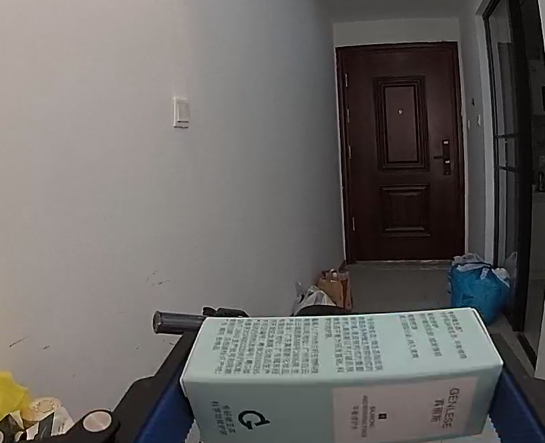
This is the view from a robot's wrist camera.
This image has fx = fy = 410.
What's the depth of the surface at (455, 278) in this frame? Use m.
Around 2.47 m
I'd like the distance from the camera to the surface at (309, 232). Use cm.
Around 282 cm
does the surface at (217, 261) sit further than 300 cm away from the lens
No
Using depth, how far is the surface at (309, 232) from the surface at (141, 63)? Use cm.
Around 197 cm
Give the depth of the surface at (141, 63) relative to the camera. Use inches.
Around 40 in
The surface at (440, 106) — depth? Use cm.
Around 362 cm
